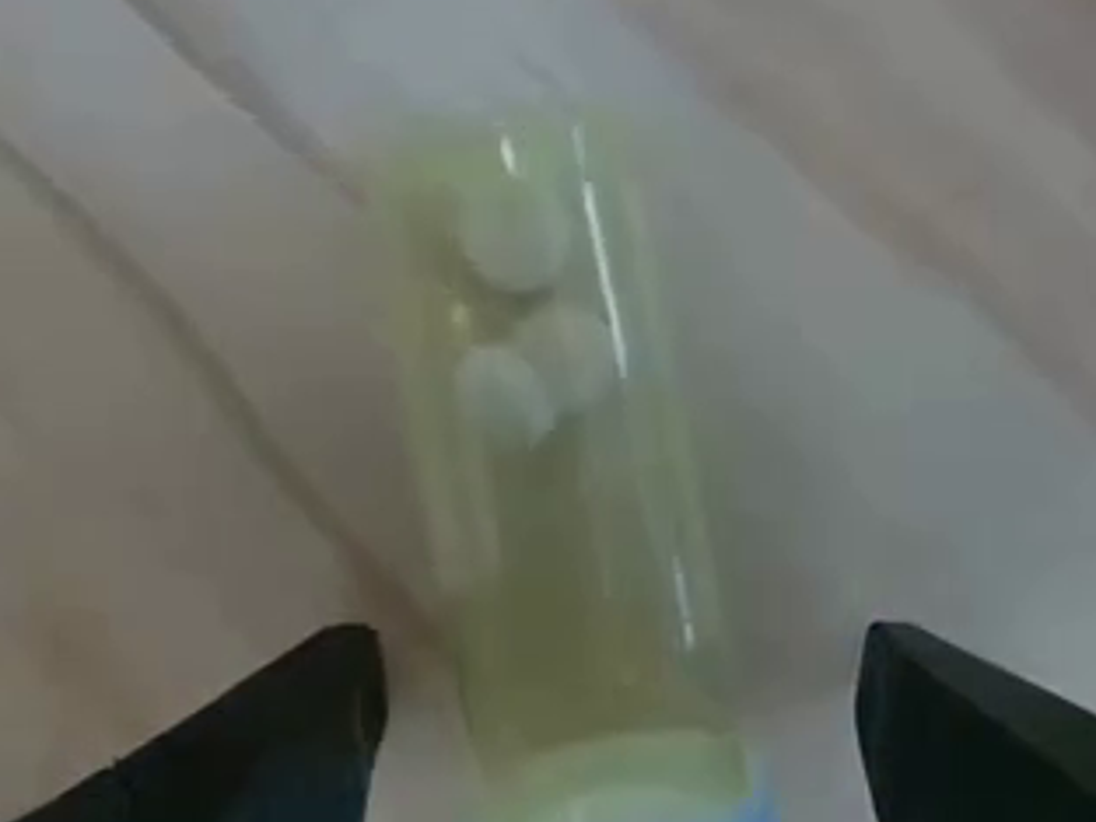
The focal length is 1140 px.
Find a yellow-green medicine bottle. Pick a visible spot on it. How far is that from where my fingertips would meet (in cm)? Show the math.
Where the fingertips would meet: at (624, 678), depth: about 10.9 cm
Yellow-green medicine bottle: at (621, 792), depth: about 9.9 cm
Ahead = object depth - fingertip depth = 9.9 - 10.9 = -1.0 cm
Right of the fingertips: about -0.1 cm
Down from the fingertips: about 0.8 cm
Distance = sqrt(ahead^2 + right^2 + down^2) = sqrt((-1.0)^2 + (-0.1)^2 + 0.8^2) = 1.3 cm
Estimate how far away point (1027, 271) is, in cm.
9.7
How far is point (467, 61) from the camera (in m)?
0.091
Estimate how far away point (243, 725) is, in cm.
8.2
